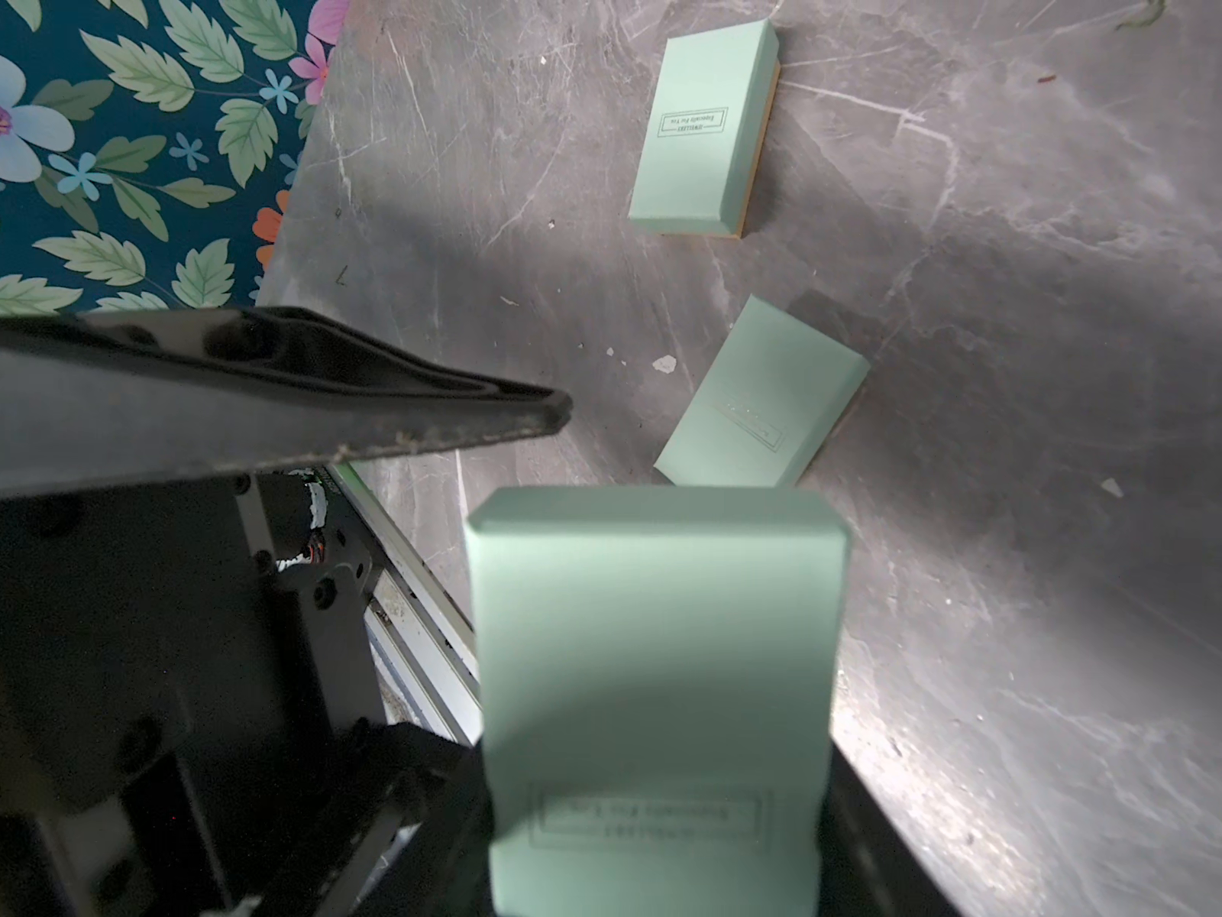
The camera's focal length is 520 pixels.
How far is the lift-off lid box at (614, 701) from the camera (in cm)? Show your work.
True size ≈ 5.0 cm
Opposite edges: (480, 701), (832, 701)
Size in the image = 832 - 480 = 352 px
Depth = focal length · true size / size in the image = 520 · 5.0 / 352 = 7.4 cm
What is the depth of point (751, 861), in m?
0.08
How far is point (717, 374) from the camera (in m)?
0.21
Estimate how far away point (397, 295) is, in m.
0.39
